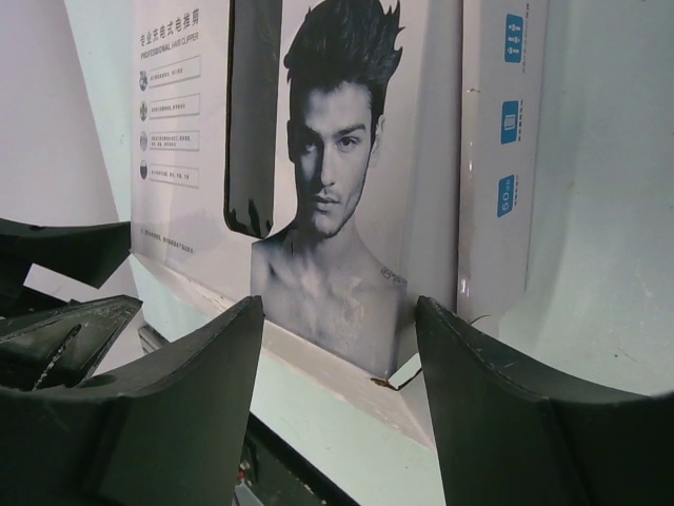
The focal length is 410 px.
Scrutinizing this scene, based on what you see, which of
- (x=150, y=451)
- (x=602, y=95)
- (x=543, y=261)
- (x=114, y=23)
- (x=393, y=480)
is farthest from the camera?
(x=114, y=23)

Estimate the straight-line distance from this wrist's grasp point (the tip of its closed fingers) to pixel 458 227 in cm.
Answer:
5.2

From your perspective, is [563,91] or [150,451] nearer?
[150,451]

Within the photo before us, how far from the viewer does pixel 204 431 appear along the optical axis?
3.41 inches

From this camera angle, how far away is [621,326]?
189mm

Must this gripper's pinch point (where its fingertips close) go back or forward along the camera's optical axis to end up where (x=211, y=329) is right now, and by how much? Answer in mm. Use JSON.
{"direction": "back", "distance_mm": 44}

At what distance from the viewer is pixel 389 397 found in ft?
0.479

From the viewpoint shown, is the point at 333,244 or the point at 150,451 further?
the point at 333,244

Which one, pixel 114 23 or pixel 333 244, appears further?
pixel 114 23

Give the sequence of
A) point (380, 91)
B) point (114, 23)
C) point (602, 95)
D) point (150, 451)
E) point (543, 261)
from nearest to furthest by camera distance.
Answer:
point (150, 451) → point (380, 91) → point (602, 95) → point (543, 261) → point (114, 23)

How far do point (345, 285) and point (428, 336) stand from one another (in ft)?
0.123

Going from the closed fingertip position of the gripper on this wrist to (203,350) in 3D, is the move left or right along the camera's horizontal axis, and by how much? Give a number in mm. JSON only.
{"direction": "left", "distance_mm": 30}

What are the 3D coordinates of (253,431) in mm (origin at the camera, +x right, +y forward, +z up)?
(-111, 523, -218)

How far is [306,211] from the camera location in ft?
0.536

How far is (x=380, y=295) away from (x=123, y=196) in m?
0.609

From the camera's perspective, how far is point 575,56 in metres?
0.174

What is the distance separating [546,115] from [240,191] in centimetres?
14.4

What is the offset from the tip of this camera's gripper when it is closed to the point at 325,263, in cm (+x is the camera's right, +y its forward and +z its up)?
(-0.5, 0.7, 1.5)

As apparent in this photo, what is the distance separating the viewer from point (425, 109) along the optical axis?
130 mm

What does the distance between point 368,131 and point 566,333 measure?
0.147m

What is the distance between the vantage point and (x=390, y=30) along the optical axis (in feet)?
0.424

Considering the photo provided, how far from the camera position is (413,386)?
5.67 inches

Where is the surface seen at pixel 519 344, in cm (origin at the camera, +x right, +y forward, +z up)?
(9.6, 22.8, -4.7)

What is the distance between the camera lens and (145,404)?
62 millimetres

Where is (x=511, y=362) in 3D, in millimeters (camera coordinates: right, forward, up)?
(35, 88, -22)

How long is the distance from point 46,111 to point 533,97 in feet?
2.298
